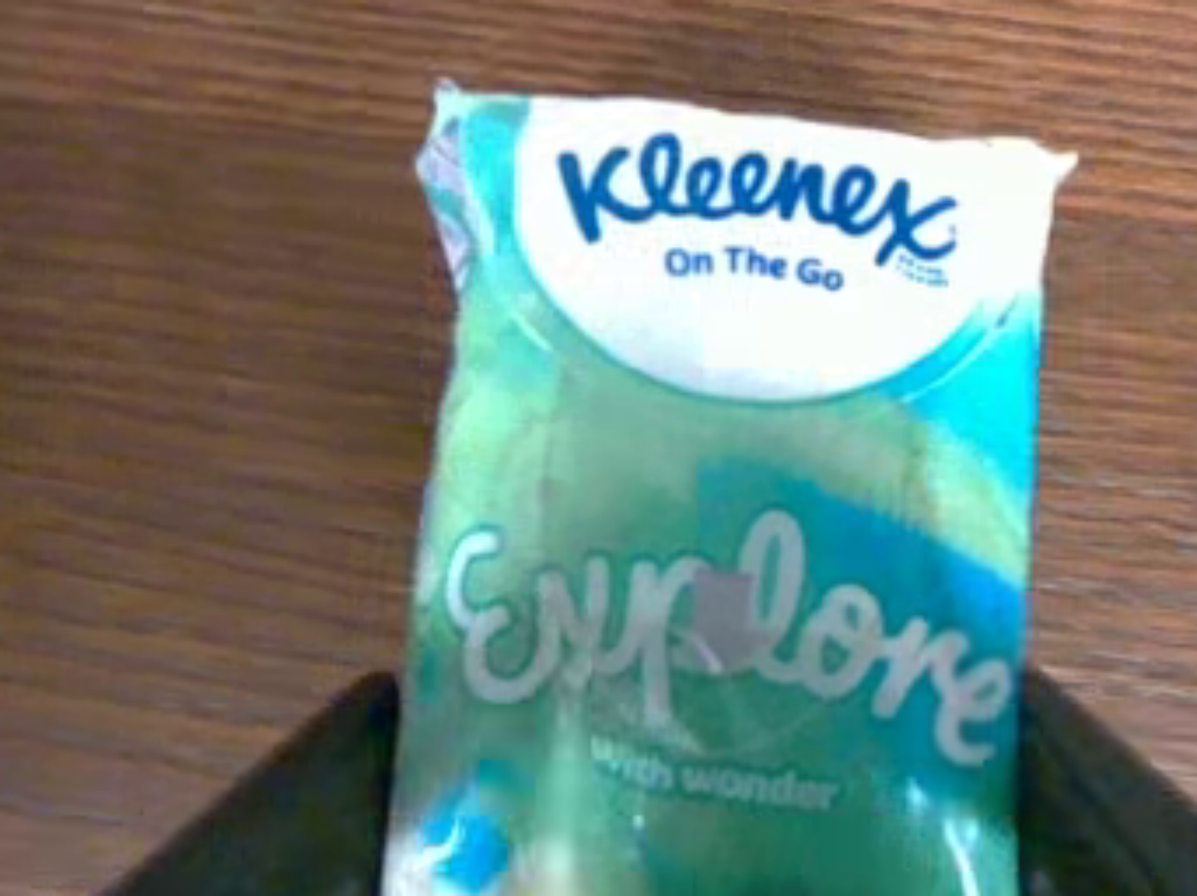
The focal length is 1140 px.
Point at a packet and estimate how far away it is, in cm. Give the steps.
Location: (708, 764)
Edges: (424, 521), (1025, 557)
Apparent size = √((1025 - 424)² + (557 - 521)²) = 602 px
Physical size ≈ 4.5 cm
Distance from the camera = focal length · physical size / apparent size = 1140 · 4.5 / 602 = 8.5 cm
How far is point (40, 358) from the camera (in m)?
0.121
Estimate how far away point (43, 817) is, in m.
0.113
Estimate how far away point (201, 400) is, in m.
0.120
